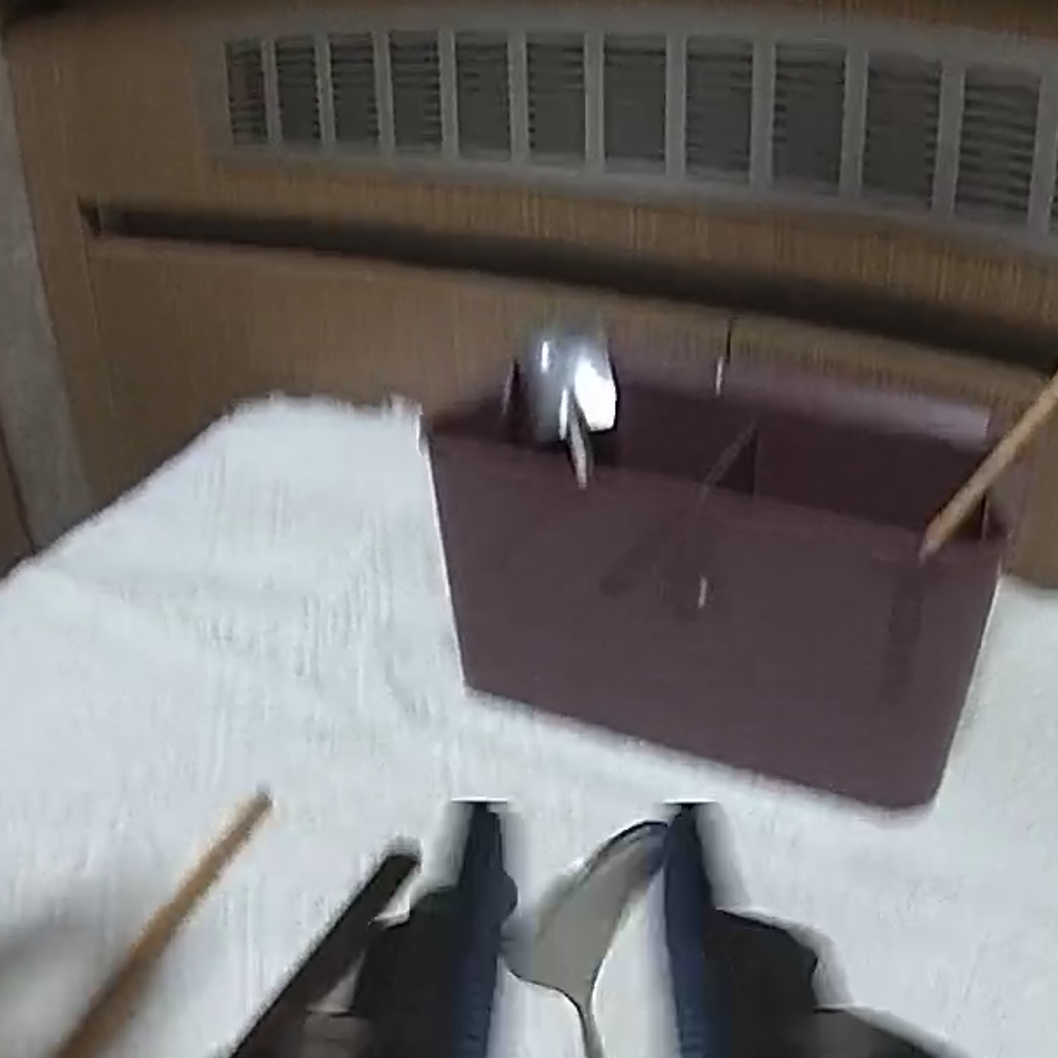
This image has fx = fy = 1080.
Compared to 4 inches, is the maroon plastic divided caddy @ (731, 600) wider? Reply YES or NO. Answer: YES
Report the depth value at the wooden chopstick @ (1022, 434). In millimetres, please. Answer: about 320 millimetres
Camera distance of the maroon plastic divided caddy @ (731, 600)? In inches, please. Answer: about 12.4 inches
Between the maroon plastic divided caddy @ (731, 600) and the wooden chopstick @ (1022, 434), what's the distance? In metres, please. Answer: about 0.109 metres
